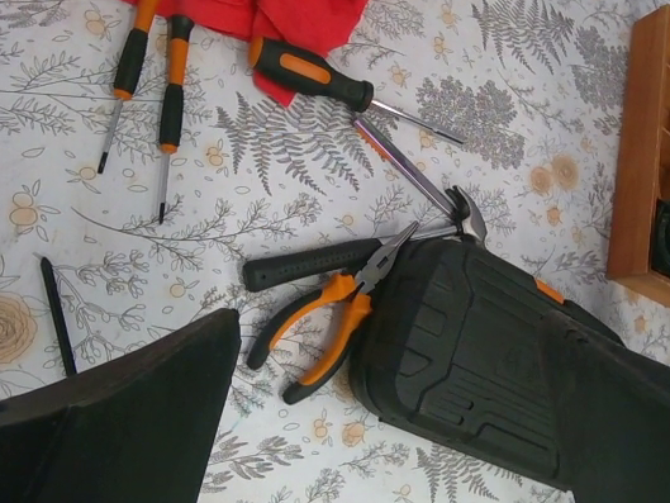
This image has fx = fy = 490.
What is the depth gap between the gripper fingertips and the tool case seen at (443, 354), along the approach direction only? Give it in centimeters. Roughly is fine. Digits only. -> 8
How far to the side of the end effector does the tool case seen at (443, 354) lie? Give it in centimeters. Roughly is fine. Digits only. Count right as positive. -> 4
